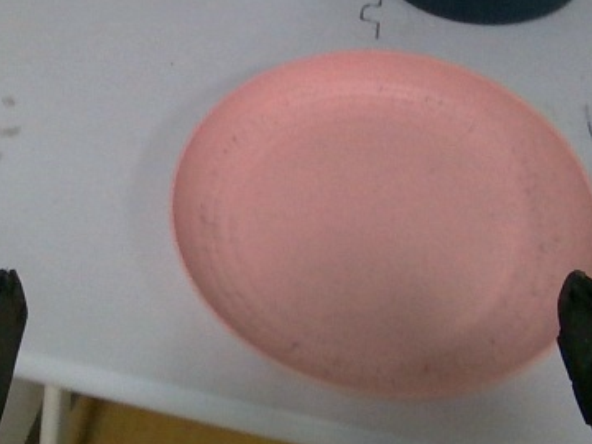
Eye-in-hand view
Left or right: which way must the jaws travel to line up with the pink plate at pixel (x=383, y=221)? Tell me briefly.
Confirmed: right.
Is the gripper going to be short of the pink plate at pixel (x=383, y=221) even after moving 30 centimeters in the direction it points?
no
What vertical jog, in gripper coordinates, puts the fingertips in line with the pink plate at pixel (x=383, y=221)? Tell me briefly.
Move the gripper 16.2 centimeters down.
